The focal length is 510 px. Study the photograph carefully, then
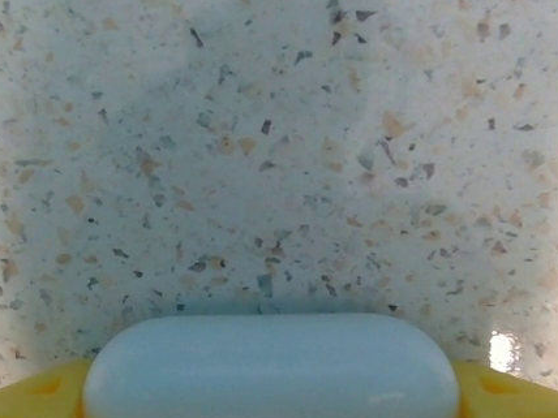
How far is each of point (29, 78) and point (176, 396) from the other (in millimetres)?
54

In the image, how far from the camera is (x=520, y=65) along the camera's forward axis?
0.080 metres

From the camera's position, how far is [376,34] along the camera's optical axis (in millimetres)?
78

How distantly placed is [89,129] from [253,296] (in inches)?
1.56

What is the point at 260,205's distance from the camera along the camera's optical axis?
3.38 inches

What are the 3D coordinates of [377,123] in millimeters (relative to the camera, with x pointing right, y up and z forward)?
(16, 14, 82)

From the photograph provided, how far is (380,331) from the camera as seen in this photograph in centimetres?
7.9

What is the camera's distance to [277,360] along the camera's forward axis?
75 mm

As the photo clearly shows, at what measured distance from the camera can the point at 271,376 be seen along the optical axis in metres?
0.073

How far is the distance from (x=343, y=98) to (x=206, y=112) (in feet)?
0.072

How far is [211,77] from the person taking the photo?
0.262 feet

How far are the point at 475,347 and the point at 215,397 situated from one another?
0.050 m

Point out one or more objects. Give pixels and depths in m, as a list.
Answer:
- charging case (270, 386): 0.073 m
- speckled table (264, 80): 0.080 m

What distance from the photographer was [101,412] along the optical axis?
0.072 metres

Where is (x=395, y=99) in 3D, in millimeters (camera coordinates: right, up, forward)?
(18, 17, 81)
